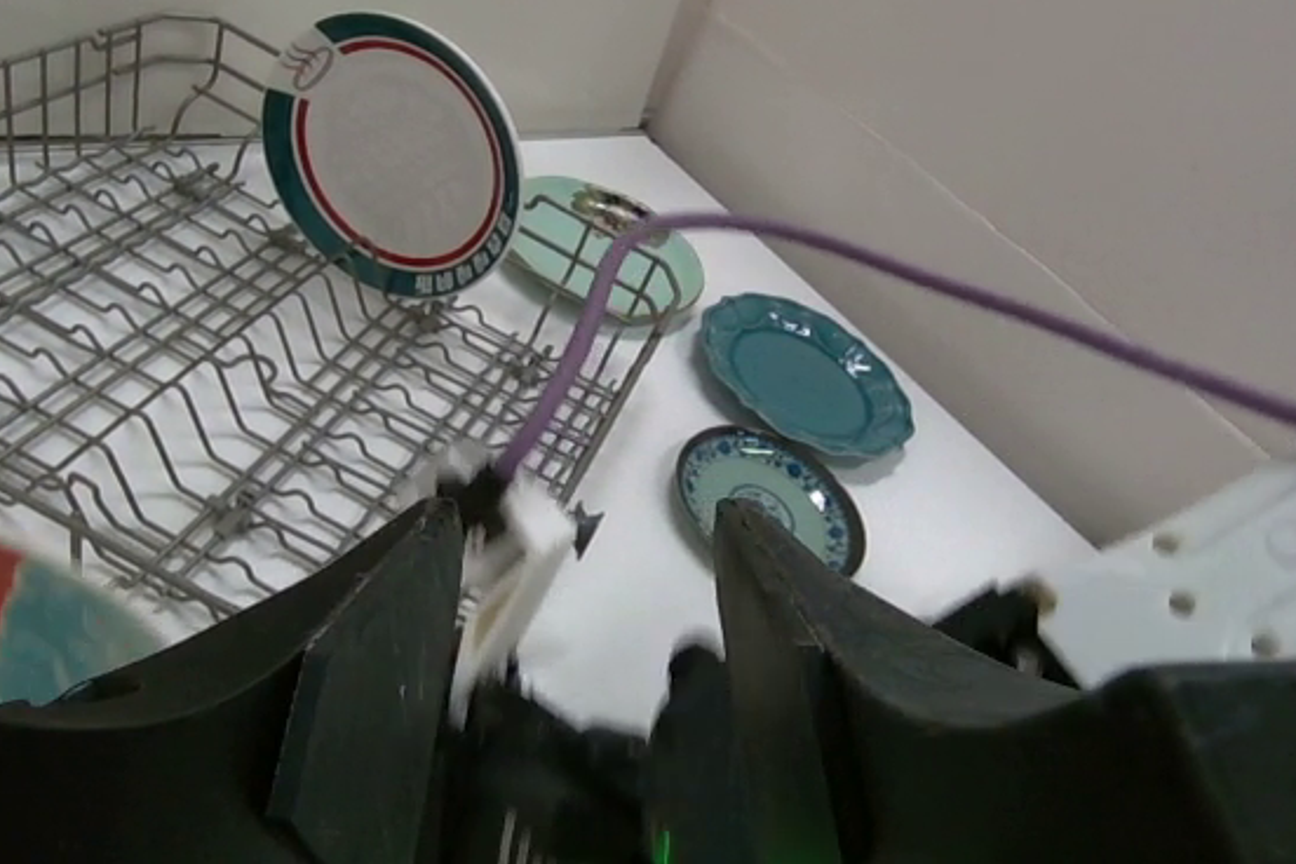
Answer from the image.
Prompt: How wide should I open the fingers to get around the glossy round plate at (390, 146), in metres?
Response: 0.194 m.

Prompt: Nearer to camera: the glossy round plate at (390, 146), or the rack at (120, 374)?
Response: The rack.

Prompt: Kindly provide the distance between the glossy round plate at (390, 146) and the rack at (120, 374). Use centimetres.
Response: 23.1 cm.

